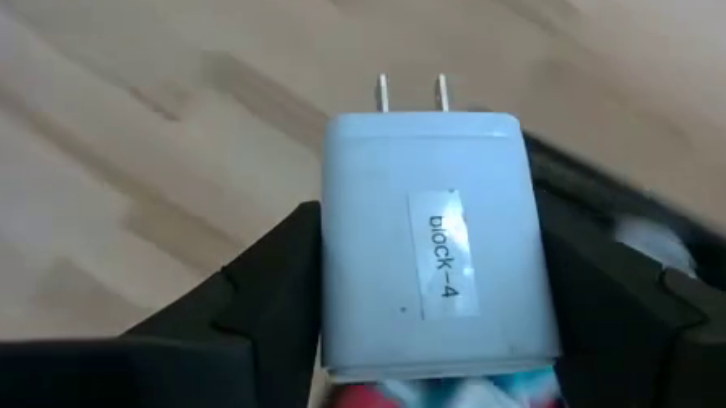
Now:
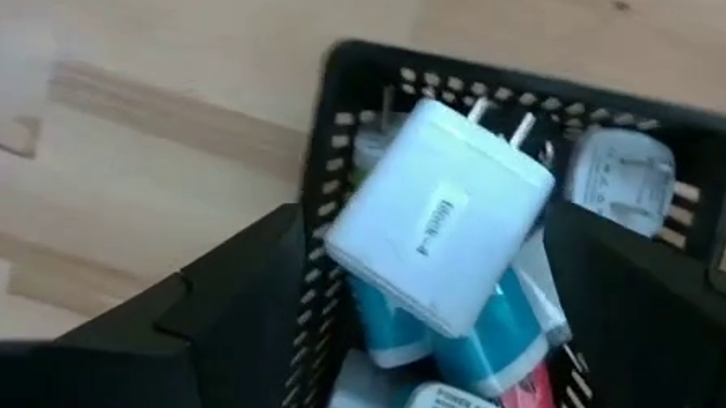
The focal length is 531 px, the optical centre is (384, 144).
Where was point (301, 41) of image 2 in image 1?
[420, 91]
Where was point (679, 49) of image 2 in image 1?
[714, 178]
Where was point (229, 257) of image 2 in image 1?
on the gripper
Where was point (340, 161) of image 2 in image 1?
moved
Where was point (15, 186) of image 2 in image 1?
[154, 140]
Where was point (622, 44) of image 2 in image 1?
[671, 162]
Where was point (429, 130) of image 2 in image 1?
moved
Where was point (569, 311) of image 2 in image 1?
on the gripper
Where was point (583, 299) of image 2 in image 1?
on the gripper
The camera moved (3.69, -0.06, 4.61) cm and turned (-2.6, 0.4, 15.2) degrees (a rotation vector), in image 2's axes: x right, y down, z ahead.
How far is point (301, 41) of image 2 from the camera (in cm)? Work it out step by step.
Same point in image 1: (420, 91)
Lens distortion: small
With the camera's turn undone = (420, 91) rotated by (2.6, -0.4, -15.2) degrees = (398, 60)
Parallax in x = 398 - 301 = 97 px
Pixels from centre = 398 - 384 = 14 px
Depth = (focal length * move right - pixels from centre * move ahead) / parallax = (531 * 3.69 - 14 * 4.61) / 97 = (1959.39 - 64.54) / 97 = 1894.85 / 97 = 19.5 cm
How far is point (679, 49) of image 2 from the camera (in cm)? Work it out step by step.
Same point in image 1: (714, 178)
Lens distortion: small
With the camera's turn undone = (714, 178) rotated by (2.6, -0.4, -15.2) degrees = (704, 67)
Parallax in x = 704 - 679 = 25 px
Pixels from centre = 704 - 384 = 320 px
Depth = (focal length * move right - pixels from centre * move ahead) / parallax = (531 * 3.69 - 320 * 4.61) / 25 = (1959.39 - 1475.2) / 25 = 484.19 / 25 = 19.4 cm
